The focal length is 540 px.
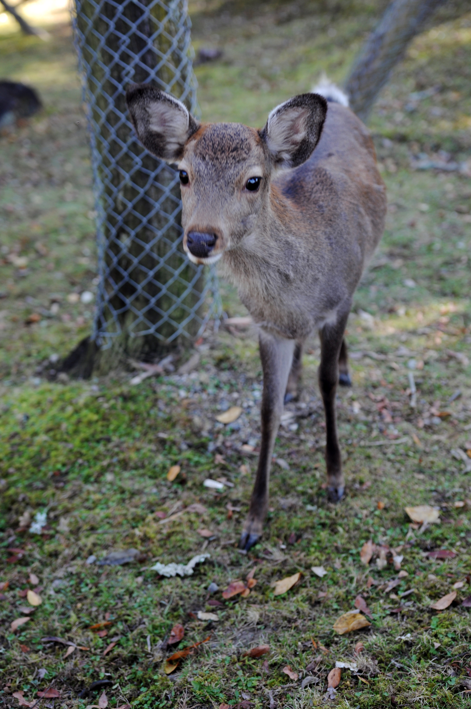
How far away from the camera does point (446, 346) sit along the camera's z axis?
4.25 meters

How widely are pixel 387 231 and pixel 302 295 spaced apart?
3.65m

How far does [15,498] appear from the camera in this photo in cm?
316

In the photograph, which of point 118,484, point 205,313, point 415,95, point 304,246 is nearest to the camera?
point 304,246

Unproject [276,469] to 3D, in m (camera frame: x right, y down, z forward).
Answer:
(0.25, 0.70, 3.30)

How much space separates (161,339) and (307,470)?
1.42 meters

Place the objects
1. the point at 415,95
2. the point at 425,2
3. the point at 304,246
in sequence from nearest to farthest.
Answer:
the point at 304,246, the point at 425,2, the point at 415,95

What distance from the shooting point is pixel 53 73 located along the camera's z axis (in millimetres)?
12570

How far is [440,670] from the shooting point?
83.7 inches

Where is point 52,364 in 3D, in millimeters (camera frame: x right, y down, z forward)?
(-1436, 78, 4223)

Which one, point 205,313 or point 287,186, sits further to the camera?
point 205,313

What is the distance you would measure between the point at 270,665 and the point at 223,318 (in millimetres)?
2696

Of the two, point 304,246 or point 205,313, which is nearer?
point 304,246

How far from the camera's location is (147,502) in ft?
10.3

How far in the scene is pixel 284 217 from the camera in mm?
2574

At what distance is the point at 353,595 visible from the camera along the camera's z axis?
8.34ft

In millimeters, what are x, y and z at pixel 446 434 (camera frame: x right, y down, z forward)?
(1343, 510, 3434)

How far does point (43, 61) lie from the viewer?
44.9ft

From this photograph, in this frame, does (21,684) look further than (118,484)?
No

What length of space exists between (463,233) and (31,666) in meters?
5.35

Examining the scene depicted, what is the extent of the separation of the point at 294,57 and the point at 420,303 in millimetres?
7742

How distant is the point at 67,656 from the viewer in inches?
94.8

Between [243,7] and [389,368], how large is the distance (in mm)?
12840
